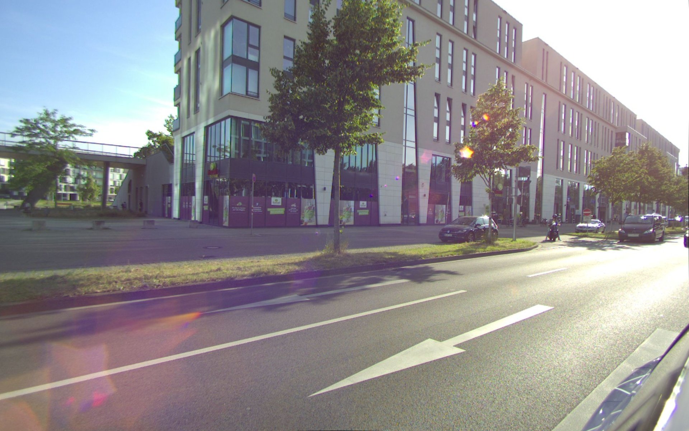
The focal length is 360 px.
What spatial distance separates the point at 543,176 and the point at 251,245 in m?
50.7

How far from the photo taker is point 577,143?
59.9 m

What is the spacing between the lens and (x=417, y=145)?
33513 millimetres

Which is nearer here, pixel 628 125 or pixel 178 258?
pixel 178 258

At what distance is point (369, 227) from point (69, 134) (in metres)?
28.8

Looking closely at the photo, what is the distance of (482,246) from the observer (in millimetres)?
15073

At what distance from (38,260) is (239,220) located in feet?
41.7

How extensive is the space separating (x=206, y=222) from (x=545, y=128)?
4950 centimetres

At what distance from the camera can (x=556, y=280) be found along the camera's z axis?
8351 millimetres

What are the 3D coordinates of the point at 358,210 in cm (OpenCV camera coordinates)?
(152, -9, 2915)

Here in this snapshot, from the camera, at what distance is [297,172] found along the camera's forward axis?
83.2ft

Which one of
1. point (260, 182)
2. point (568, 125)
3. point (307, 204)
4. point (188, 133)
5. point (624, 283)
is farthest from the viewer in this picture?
point (568, 125)

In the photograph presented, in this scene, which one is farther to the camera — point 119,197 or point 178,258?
point 119,197

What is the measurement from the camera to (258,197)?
76.9 ft

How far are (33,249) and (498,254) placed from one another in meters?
16.4

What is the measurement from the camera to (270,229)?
22276 mm

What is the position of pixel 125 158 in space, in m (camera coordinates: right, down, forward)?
(-23.72, -5.65, 39.38)

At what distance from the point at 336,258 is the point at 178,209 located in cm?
2463

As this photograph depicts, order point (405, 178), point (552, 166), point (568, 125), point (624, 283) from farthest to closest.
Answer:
point (568, 125), point (552, 166), point (405, 178), point (624, 283)

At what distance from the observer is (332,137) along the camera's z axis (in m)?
10.3

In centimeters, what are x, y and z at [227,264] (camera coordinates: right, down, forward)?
(-287, 129, 909)

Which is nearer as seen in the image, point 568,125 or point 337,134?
point 337,134

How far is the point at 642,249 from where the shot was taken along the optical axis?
1684 centimetres
